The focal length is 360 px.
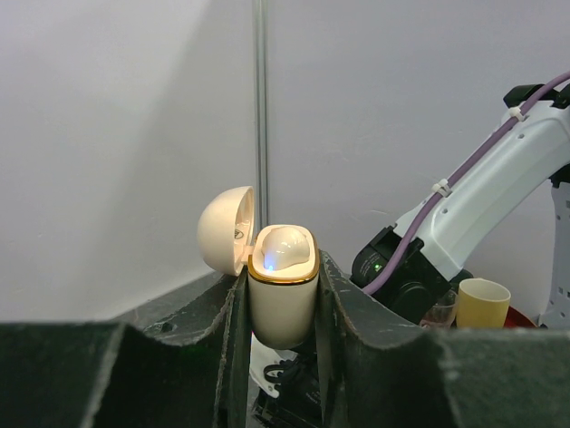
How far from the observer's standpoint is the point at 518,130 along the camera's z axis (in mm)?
309

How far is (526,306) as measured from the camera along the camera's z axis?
0.726 metres

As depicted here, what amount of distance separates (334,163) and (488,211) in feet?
2.056

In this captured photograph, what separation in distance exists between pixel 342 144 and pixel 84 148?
571 millimetres

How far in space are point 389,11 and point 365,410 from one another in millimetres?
871

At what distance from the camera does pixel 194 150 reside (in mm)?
861

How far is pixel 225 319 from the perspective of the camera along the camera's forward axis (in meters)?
0.082

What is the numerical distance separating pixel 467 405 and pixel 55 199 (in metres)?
0.738

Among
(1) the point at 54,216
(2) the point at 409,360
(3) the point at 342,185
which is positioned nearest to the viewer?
(2) the point at 409,360

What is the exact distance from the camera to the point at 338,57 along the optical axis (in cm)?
85.3

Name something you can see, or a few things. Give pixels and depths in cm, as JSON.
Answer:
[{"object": "pale rounded form", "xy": [285, 247], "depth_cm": 11.0}, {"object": "charging case", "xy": [282, 293], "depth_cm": 10.2}]

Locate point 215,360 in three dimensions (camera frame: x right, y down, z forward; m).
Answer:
(-0.011, 0.024, 0.058)

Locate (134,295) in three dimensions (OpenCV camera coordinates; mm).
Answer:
(-335, 181, 791)

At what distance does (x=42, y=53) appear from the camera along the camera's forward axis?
57.9cm

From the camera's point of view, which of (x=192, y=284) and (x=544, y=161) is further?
(x=192, y=284)

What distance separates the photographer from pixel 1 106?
1.803 feet

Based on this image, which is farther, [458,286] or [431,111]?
[431,111]

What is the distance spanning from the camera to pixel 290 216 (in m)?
1.043
